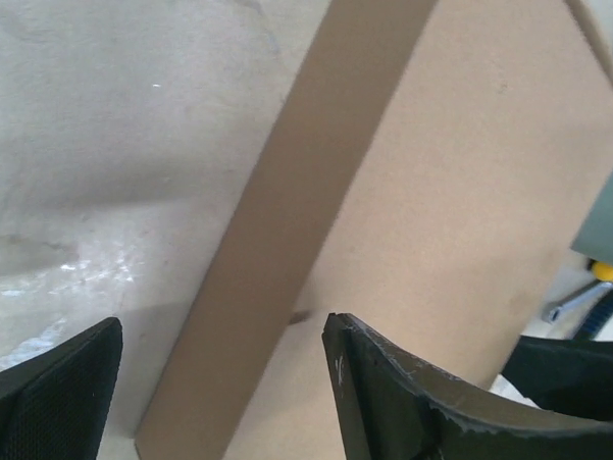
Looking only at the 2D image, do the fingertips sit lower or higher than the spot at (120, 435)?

higher

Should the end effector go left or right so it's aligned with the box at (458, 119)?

right

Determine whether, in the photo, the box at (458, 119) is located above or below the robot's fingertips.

above

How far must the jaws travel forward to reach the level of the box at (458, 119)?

0.063 metres

